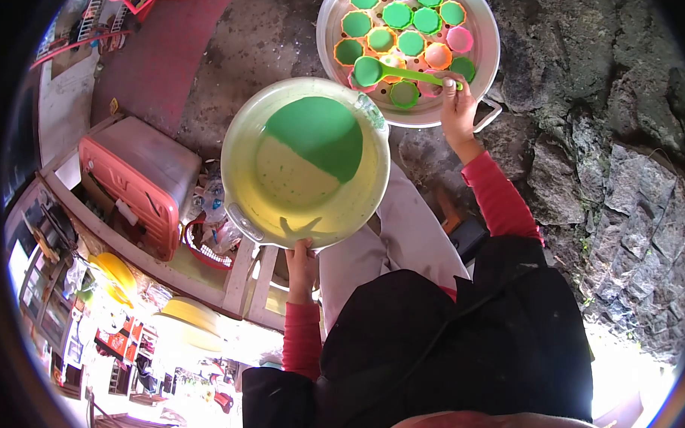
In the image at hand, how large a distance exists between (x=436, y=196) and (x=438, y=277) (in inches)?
29.45

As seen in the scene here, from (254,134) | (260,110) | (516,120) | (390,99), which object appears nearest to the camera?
(260,110)

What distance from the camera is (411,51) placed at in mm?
391

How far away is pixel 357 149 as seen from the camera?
48.2 cm

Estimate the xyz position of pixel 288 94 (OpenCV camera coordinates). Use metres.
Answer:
(-0.104, -0.219, 0.382)

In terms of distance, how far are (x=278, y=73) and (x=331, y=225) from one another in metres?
0.73

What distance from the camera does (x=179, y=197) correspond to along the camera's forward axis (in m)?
0.77

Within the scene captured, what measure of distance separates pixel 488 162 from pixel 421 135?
2.397ft

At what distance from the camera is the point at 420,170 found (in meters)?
1.09

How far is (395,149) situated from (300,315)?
868mm

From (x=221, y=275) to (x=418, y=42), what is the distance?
1454mm

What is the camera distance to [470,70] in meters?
0.41

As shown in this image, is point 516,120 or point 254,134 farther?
point 516,120

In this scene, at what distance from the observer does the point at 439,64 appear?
1.370 ft

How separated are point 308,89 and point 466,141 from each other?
292 millimetres

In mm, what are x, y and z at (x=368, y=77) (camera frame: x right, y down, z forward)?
(48, -271, 404)

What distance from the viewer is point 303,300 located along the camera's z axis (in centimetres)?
40.2

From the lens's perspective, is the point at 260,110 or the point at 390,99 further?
the point at 390,99

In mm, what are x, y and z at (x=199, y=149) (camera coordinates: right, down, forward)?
(-739, -316, 993)

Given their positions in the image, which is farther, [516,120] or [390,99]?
[516,120]

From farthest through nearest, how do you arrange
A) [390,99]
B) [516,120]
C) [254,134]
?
[516,120] > [390,99] > [254,134]

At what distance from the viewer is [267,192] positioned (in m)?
0.47

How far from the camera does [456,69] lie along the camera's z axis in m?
0.41
